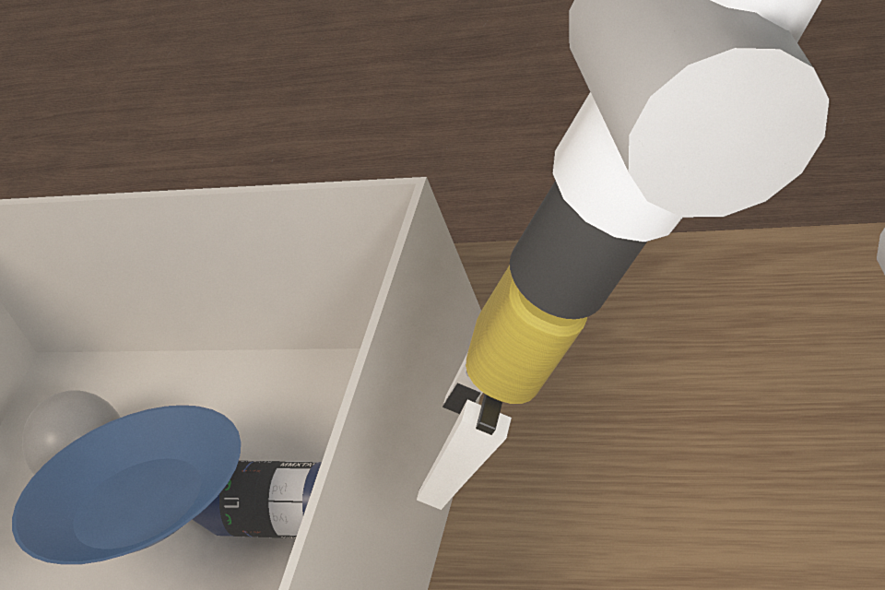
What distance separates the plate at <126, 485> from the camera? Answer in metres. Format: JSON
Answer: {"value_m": 1.14}
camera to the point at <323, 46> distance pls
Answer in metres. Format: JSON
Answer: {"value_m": 3.02}
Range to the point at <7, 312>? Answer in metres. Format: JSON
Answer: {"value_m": 1.31}
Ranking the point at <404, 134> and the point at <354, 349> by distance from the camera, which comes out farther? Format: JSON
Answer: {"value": "point at <404, 134>"}
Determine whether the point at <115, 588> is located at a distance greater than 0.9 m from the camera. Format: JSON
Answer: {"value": true}
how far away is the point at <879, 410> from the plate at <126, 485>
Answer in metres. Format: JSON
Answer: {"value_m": 0.51}
